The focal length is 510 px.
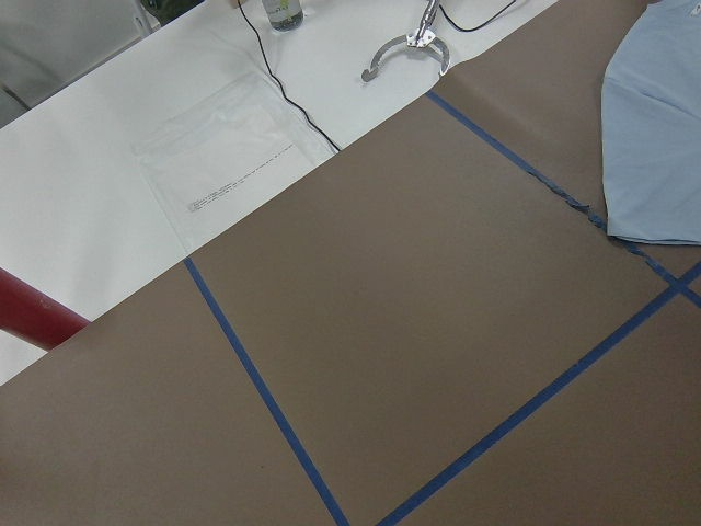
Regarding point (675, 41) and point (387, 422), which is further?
point (675, 41)

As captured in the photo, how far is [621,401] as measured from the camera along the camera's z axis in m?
0.471

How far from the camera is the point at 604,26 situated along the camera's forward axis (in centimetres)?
70.1

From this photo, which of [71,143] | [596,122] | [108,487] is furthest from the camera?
[71,143]

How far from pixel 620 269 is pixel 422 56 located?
551mm

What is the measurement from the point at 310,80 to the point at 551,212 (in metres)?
0.545

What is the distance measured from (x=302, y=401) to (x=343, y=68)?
644mm

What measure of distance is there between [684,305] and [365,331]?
0.320 m

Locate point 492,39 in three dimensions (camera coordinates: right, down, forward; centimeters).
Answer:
(24.7, -39.5, 88.9)

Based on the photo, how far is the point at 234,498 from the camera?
505 mm

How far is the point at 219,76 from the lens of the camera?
3.288 ft

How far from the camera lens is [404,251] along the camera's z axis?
599mm

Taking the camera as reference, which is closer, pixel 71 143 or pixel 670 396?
pixel 670 396

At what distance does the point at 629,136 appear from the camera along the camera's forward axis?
0.606 meters

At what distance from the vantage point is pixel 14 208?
0.946m

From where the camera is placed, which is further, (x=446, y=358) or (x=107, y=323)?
(x=107, y=323)

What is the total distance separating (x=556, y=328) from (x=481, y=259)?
0.110m

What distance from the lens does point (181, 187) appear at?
0.880 m

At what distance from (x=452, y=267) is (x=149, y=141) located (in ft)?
2.179

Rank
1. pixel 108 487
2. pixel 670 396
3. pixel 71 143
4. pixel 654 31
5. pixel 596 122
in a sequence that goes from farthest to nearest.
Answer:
1. pixel 71 143
2. pixel 654 31
3. pixel 596 122
4. pixel 108 487
5. pixel 670 396

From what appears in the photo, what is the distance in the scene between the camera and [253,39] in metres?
1.032

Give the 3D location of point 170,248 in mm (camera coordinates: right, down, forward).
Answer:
(-291, -29, 821)

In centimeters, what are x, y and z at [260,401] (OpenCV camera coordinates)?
(-9.8, 14.6, 54.8)
